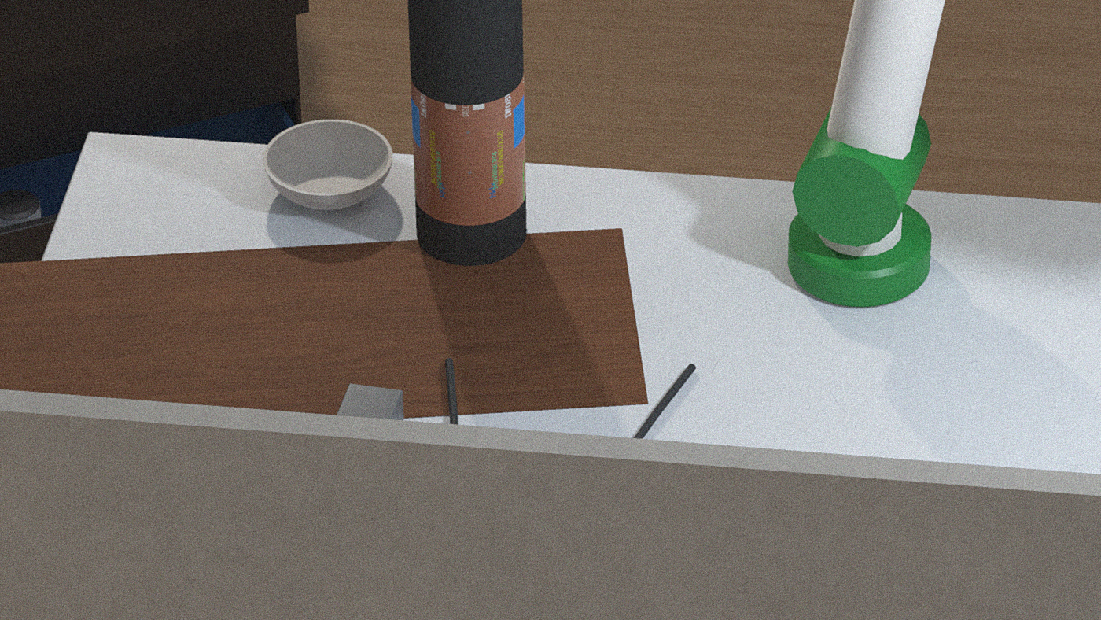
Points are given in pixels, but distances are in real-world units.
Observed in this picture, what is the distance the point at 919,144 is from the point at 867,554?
2.923 ft

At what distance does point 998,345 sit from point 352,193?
529 mm

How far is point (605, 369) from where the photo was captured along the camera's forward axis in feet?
11.837

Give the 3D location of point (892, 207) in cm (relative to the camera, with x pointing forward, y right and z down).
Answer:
(360.2, 26.2, -7.9)

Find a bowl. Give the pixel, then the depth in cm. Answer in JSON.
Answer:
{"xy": [328, 163], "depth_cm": 381.8}

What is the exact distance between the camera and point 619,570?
283.8cm

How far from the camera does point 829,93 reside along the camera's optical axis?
17.760ft

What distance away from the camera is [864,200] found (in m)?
3.607

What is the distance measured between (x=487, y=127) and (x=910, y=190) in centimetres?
33.0

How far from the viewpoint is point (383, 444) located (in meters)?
2.802

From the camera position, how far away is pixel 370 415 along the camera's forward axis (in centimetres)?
351.2

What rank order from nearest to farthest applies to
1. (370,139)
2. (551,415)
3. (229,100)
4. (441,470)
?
(441,470) → (551,415) → (370,139) → (229,100)

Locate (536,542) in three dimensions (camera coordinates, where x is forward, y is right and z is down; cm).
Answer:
(283.3, -0.8, 14.0)

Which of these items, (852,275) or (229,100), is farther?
(229,100)

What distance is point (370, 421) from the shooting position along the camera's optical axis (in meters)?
2.815

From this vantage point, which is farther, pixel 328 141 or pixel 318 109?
pixel 318 109

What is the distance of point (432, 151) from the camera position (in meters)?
3.657

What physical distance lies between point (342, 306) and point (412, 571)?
2.733ft
